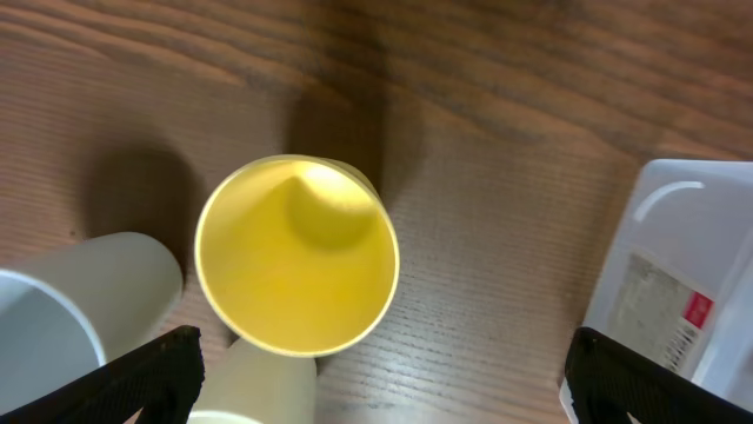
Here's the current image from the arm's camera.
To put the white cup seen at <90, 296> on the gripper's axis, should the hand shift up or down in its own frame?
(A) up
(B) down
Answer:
(B)
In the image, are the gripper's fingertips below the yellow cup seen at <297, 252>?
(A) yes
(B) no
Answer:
(A)
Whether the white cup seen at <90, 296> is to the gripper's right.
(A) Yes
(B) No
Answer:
(B)
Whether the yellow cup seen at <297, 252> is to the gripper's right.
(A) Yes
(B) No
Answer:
(B)
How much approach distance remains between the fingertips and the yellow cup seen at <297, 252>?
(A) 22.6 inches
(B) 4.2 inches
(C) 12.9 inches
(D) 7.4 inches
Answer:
(B)
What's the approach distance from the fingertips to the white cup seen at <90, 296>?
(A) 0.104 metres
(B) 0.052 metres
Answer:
(B)
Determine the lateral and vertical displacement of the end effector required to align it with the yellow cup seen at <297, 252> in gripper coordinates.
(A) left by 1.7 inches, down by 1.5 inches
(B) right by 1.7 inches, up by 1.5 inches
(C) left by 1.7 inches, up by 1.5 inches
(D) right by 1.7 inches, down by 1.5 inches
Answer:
(A)
